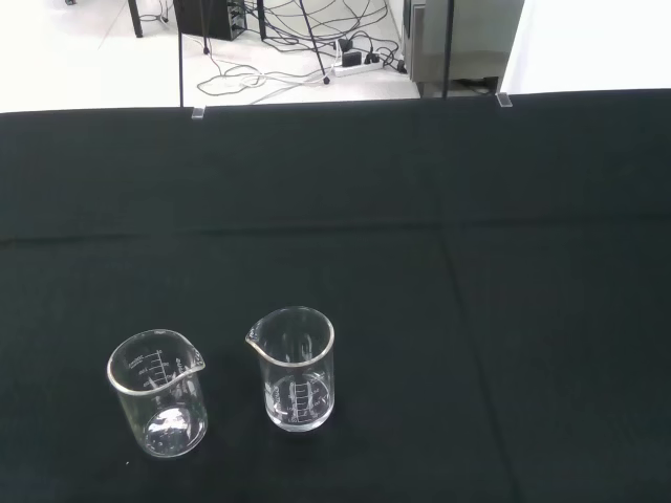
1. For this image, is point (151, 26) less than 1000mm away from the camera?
No.
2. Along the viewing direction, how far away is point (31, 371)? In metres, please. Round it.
I'd estimate 0.64m.
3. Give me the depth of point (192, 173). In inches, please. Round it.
Maybe 35in.
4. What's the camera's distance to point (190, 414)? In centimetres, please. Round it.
I'd estimate 55cm.
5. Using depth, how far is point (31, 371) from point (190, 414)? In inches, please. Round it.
Close to 8in.
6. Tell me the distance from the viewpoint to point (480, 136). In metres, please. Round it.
I'd estimate 0.97m.
